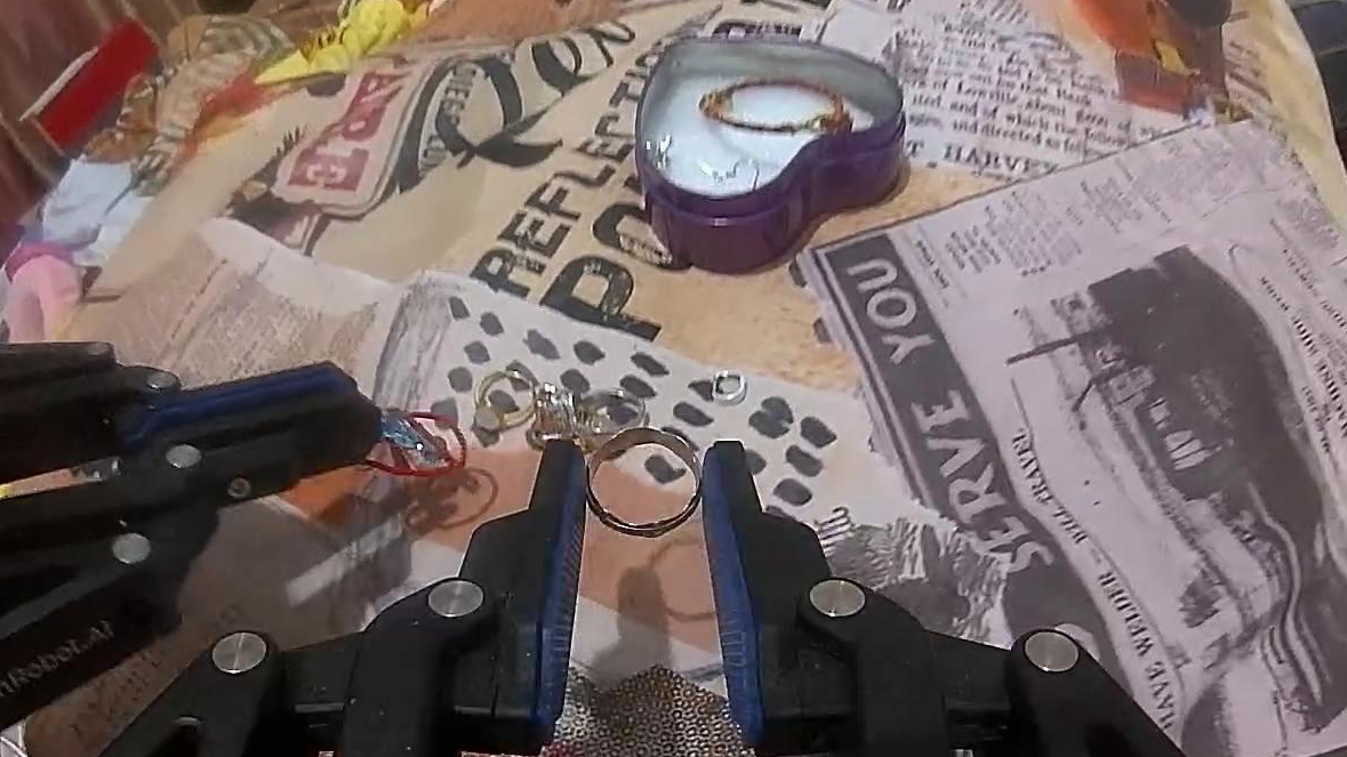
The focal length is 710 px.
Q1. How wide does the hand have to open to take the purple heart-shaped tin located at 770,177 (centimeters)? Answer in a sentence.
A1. I'd put it at 9.6 centimetres.

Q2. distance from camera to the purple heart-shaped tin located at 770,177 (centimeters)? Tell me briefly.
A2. 21.8 centimetres, roughly.

